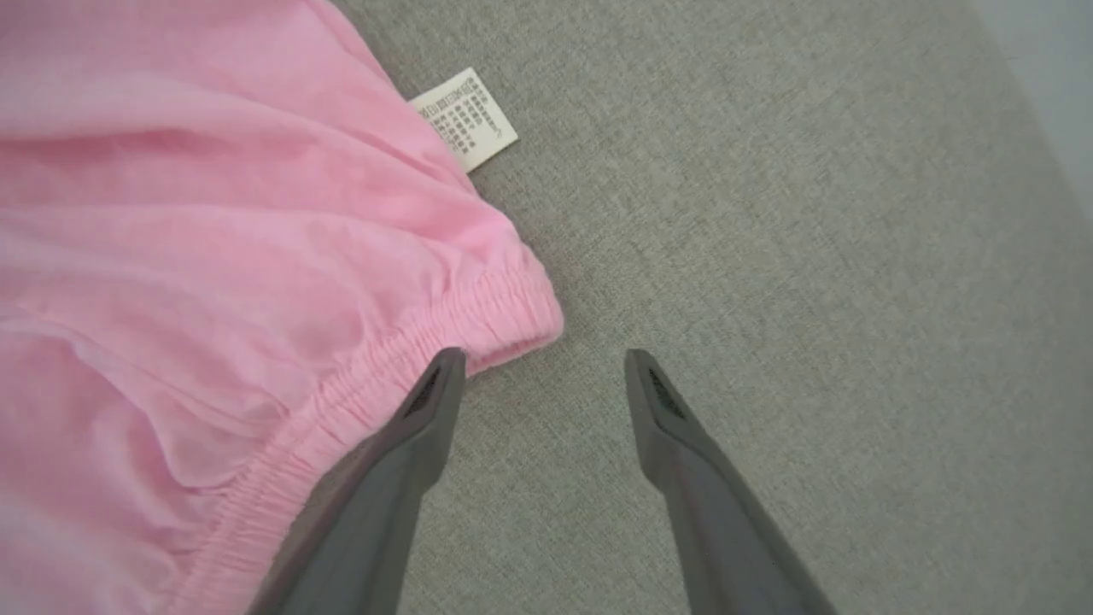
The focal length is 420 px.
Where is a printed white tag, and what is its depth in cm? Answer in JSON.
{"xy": [466, 120], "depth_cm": 13.2}
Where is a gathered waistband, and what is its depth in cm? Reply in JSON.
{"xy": [504, 311], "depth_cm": 11.6}
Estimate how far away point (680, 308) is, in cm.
14.5
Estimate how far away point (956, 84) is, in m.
0.173
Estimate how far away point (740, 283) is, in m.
0.149
